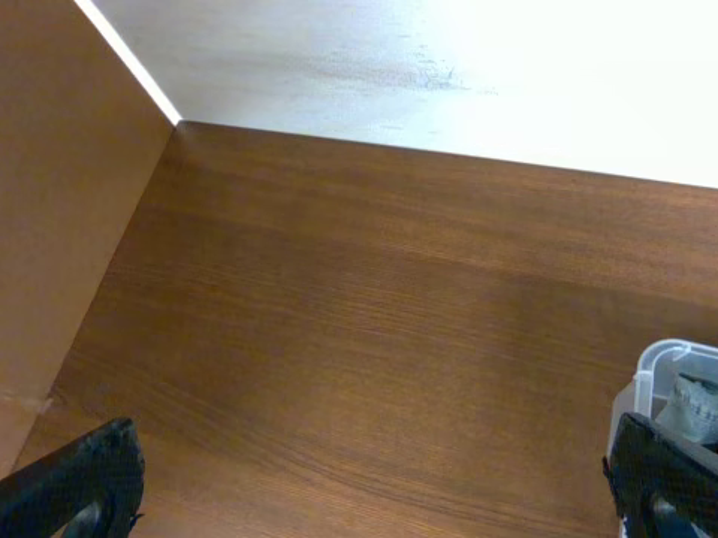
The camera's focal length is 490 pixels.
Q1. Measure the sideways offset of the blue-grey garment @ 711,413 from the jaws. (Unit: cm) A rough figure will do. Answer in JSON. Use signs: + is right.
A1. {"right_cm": 26}

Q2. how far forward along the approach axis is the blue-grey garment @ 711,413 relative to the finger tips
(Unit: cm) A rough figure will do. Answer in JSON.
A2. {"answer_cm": 23}

